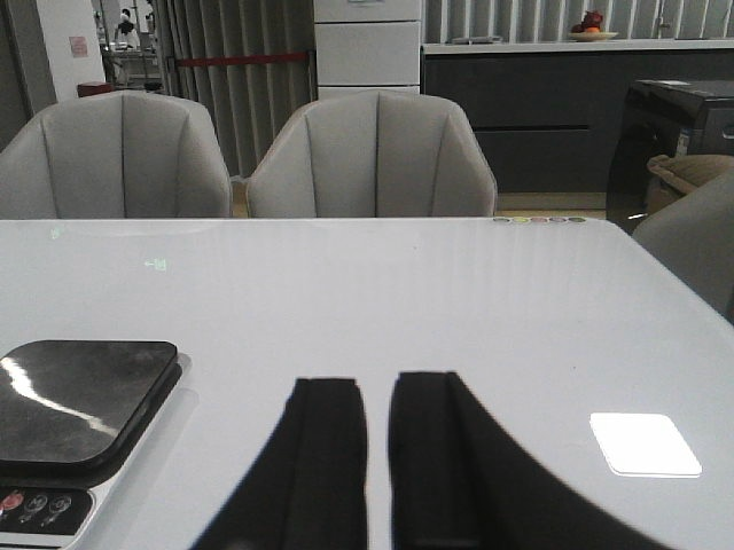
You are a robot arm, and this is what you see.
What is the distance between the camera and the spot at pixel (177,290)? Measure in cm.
65 cm
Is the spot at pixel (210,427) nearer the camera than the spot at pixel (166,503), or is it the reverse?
The spot at pixel (166,503)
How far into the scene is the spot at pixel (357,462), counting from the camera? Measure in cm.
10 cm
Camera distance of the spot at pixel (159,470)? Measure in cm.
38 cm
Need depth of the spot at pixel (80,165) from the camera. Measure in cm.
116 cm
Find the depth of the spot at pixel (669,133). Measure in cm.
168 cm
